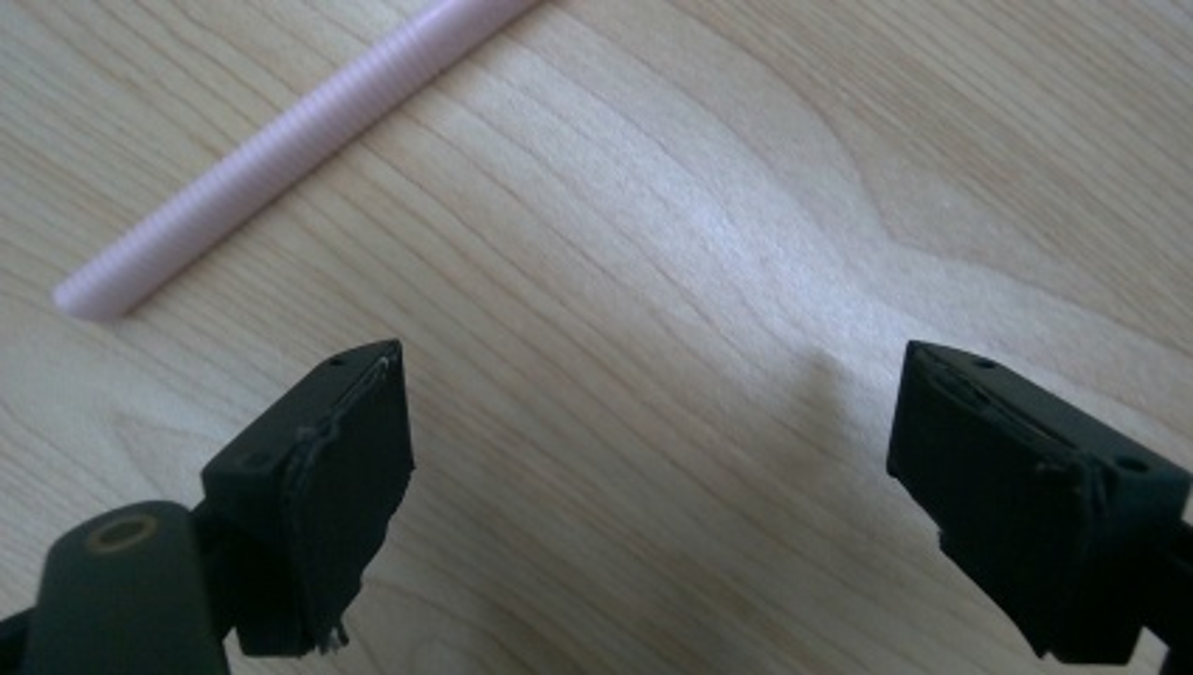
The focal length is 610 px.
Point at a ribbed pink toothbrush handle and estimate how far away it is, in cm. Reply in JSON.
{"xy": [288, 142], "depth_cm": 11.5}
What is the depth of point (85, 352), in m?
0.126
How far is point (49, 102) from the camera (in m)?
0.127
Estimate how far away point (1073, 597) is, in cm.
6.1
